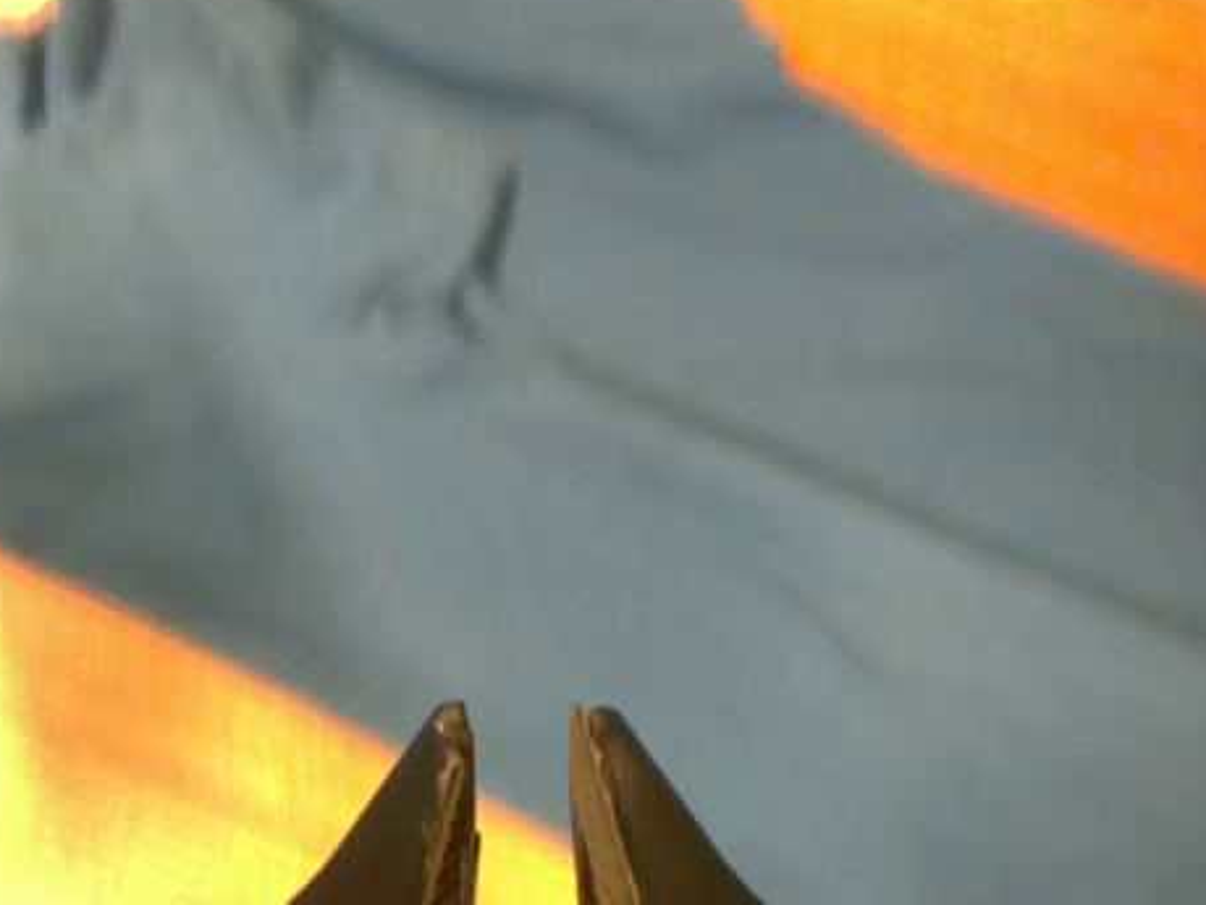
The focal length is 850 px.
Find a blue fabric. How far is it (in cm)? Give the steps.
Pixel: (447, 342)
Endpoints: (481, 748), (780, 72)
Span in the image = sqrt((780 - 481)^2 + (748 - 72)^2) = 739 px
True span ≈ 31.0 cm
Distance = focal length * true span / span in the image = 850 * 31.0 / 739 = 35.7 cm
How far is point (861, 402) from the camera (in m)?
0.344
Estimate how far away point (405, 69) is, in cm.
37.2
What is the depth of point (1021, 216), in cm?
36.0
